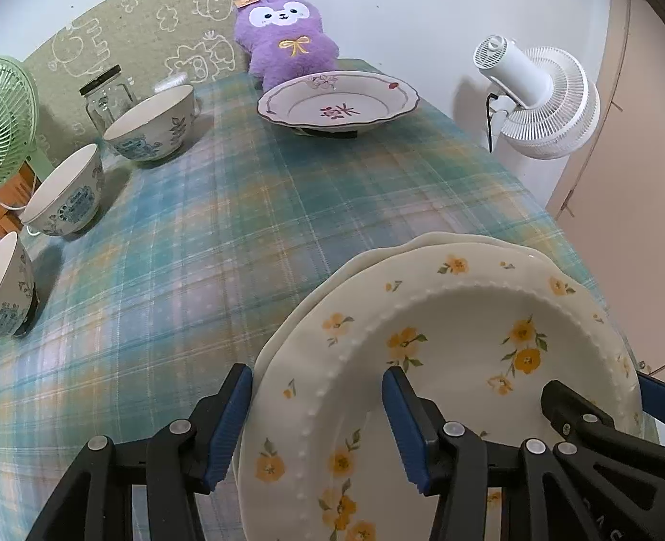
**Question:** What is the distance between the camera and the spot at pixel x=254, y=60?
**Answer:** 13.3 inches

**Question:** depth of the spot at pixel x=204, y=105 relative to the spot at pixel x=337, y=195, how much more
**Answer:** 6.5 inches

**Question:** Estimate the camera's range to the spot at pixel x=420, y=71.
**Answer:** 20.7 inches

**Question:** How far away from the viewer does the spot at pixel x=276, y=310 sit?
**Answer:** 6.8 inches

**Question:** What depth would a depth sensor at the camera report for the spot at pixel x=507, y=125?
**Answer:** 19.6 inches

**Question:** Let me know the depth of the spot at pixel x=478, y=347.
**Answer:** 4.8 inches

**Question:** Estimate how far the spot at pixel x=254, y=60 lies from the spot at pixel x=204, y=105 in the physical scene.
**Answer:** 4.5 inches

